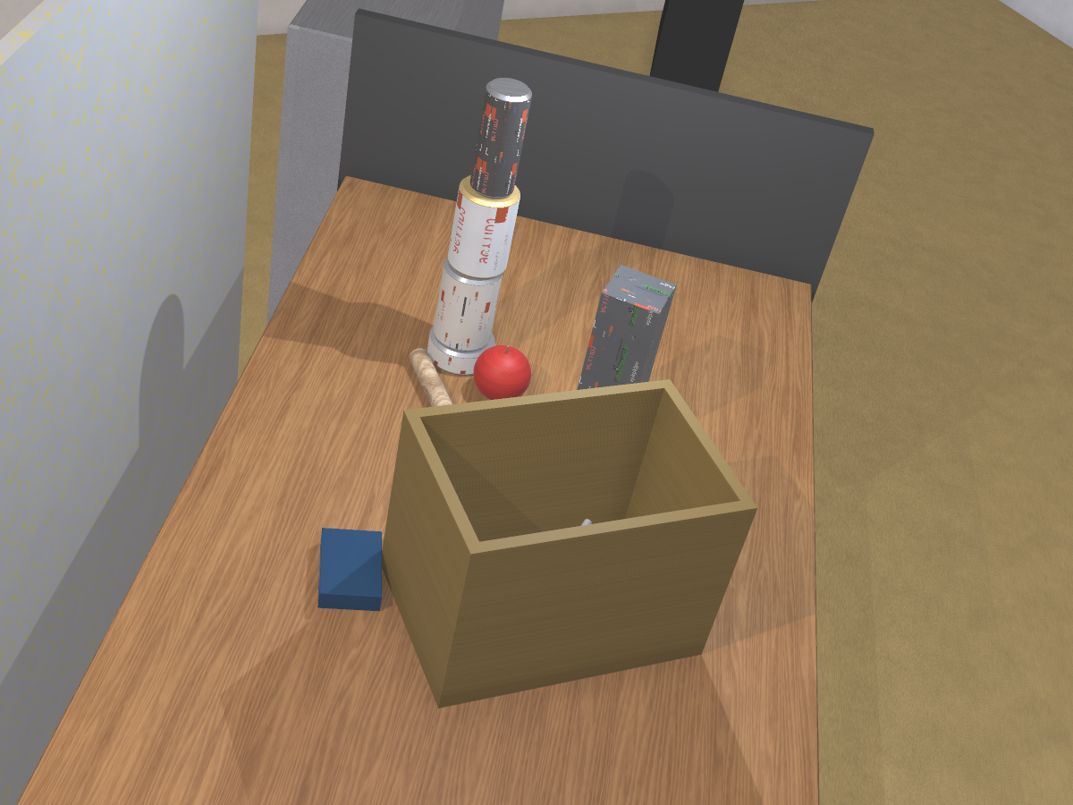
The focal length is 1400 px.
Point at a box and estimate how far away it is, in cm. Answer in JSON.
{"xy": [350, 570], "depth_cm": 147.7}
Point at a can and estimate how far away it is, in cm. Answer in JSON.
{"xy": [482, 232], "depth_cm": 167.1}
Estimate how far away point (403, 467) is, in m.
1.407
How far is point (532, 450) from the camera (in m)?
1.477
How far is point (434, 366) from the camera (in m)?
1.774
